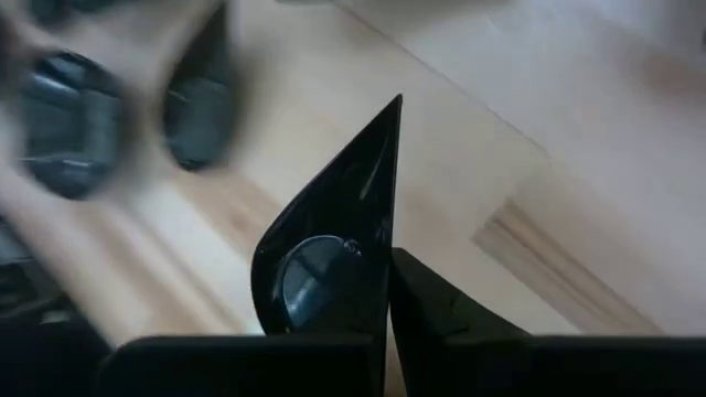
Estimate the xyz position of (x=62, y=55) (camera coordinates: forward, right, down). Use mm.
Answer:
(207, -170, -86)

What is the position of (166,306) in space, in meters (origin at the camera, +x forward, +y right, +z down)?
(0.245, -0.129, 0.071)

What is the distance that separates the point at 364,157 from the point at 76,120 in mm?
203

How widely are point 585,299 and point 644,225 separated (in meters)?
0.034

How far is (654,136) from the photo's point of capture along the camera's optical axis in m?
0.115

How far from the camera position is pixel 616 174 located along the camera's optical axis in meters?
0.121

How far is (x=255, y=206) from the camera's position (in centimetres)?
19.3

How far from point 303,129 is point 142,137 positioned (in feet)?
0.390

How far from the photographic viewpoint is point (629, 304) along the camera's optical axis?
128 millimetres

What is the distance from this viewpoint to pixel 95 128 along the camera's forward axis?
21.2 centimetres

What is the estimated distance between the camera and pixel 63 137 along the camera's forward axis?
8.75 inches

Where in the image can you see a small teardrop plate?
[330, 265]

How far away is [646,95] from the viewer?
0.373ft

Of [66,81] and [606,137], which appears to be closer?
[606,137]

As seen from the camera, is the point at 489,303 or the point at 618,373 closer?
the point at 618,373

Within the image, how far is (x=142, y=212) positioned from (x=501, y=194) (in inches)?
8.67

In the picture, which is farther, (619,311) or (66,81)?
(66,81)

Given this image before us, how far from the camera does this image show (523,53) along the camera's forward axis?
0.126m
